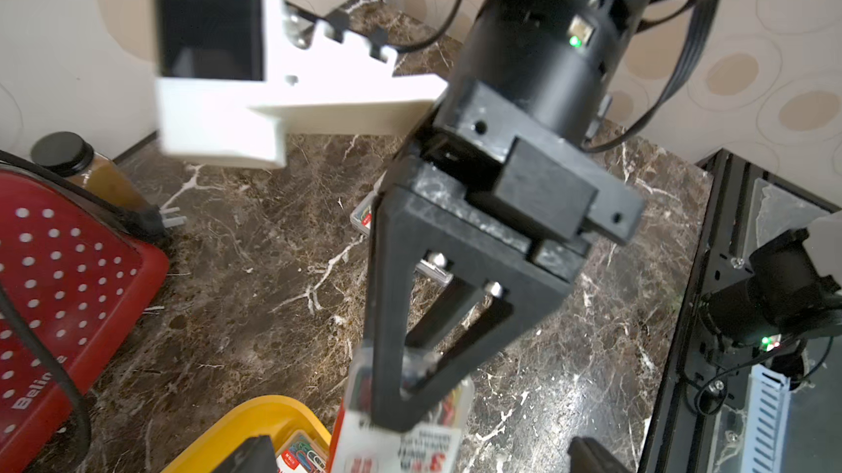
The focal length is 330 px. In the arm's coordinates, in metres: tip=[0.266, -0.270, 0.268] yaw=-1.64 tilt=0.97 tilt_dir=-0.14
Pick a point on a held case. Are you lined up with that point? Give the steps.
Held case: pixel (390, 472)
Where the gripper would land, going straight down: (410, 453)
Offset right in the image ~ -0.007 m
Offset up in the image ~ -0.006 m
Image right, in the arm's axes = (cos(yaw), sin(yaw)) = (cos(-1.64), sin(-1.64)) = (-0.069, -0.998)
Image up, in the arm's axes = (-sin(yaw), cos(yaw)) = (0.998, -0.069)
Move = offset right * image right + offset up * image up = -0.007 * (-0.069, -0.998) + (-0.006) * (0.998, -0.069) = (-0.006, 0.007) m
Goal = tip + move = (0.266, -0.270) + (-0.006, 0.007) = (0.260, -0.263) m
Length of the move = sqrt((-0.006)**2 + 0.007**2) = 0.009 m
Lined up (within 0.02 m)? 0.009 < 0.02, so yes
